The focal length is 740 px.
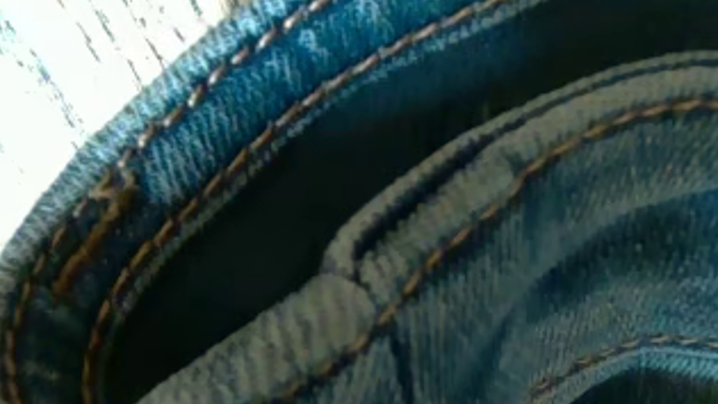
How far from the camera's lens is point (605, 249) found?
0.248ft

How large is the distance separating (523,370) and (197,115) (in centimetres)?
4.3

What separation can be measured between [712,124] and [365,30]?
33mm

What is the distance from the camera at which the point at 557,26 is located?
0.225ft

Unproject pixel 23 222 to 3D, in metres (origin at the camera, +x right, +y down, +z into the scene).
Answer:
(-0.037, 0.002, 0.083)

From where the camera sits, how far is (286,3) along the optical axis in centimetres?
7.0

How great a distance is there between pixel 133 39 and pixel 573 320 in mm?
54

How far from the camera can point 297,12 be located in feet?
0.229

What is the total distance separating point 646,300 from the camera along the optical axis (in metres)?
0.079

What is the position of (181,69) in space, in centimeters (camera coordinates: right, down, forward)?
(-1.7, -1.3, 7.5)

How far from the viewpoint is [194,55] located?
7.4 cm

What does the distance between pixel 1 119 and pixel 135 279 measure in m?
0.023

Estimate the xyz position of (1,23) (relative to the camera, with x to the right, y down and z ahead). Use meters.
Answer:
(-0.036, -0.018, 0.077)

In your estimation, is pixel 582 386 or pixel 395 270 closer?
pixel 395 270

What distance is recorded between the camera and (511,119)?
70 mm

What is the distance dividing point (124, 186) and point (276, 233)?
0.055 ft

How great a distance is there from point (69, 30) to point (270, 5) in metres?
0.022

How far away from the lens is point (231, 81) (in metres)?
0.074

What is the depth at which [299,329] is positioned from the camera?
0.200 ft
